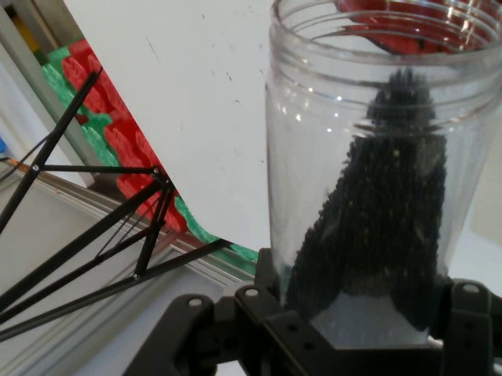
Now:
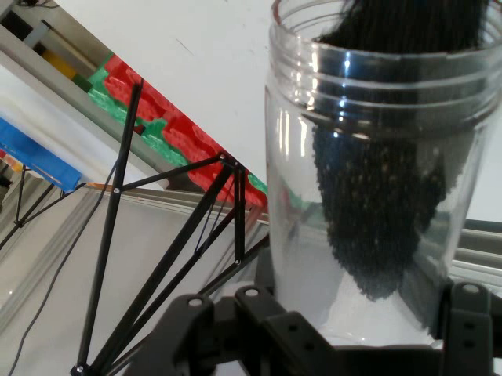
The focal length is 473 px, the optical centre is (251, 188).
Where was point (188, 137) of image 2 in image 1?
[128, 141]
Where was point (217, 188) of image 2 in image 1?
[140, 200]
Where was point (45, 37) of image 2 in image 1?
[21, 5]
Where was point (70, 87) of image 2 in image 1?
[27, 57]
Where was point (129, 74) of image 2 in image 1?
[90, 61]
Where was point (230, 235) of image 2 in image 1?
[138, 251]
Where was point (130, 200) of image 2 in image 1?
[47, 190]
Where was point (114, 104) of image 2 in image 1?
[65, 86]
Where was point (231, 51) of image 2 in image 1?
[195, 67]
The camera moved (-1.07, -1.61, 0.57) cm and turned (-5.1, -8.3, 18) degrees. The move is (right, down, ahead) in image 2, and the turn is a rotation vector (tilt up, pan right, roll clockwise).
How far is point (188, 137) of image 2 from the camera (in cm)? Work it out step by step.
Match in image 1: (128, 141)
Lens distortion: small
Without the rotation = (128, 141) rotated by (5.1, 8.3, -18) degrees = (182, 130)
Disparity in y = 130 - 137 = -7 px, too small to triangulate
Depth: about 97.0 cm
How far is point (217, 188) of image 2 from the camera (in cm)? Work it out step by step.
Match in image 1: (140, 200)
Lens distortion: small
Without the rotation = (140, 200) rotated by (5.1, 8.3, -18) degrees = (212, 181)
Disparity in y = 181 - 188 = -7 px, too small to triangulate
Depth: about 89.8 cm
